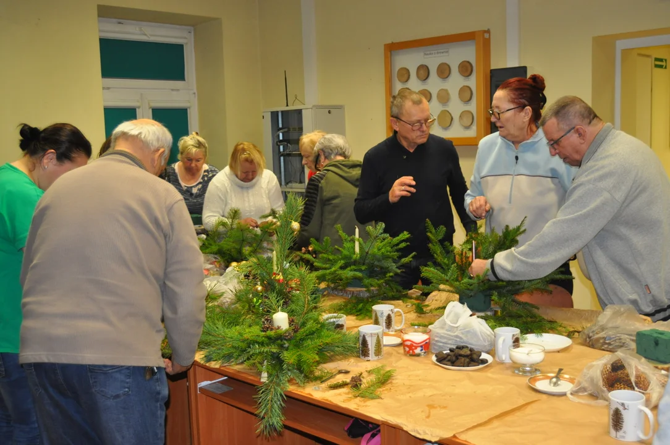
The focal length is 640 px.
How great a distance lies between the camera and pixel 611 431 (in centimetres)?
153

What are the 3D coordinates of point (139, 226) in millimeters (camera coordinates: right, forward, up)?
(-580, 1902, -12)

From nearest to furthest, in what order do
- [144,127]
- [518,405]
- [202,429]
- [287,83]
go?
[518,405]
[144,127]
[202,429]
[287,83]

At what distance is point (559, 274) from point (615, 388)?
2.54 feet

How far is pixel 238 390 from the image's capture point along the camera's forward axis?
246 cm

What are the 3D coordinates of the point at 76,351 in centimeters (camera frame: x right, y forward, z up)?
(-73, 182, -37)

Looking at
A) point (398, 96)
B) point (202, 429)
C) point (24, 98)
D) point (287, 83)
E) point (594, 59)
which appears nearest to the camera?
point (202, 429)

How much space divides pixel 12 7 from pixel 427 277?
4568mm

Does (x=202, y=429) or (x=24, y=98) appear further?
(x=24, y=98)

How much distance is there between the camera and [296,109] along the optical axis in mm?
6367

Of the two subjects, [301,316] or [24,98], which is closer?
[301,316]

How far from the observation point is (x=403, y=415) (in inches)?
68.2

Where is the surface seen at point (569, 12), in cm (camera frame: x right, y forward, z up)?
(166, 454, 149)

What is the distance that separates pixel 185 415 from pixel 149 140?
1683mm

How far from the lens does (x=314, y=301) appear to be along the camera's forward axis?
7.92ft

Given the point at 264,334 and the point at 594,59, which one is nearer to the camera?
the point at 264,334

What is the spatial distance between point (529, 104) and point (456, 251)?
812 millimetres

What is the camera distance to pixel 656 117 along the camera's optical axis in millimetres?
5035

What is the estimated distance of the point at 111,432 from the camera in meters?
1.84

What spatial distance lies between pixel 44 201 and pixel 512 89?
1.99m

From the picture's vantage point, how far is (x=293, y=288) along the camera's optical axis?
7.84 ft

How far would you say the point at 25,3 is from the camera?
5391 millimetres

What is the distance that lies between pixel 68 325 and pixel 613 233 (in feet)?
6.08
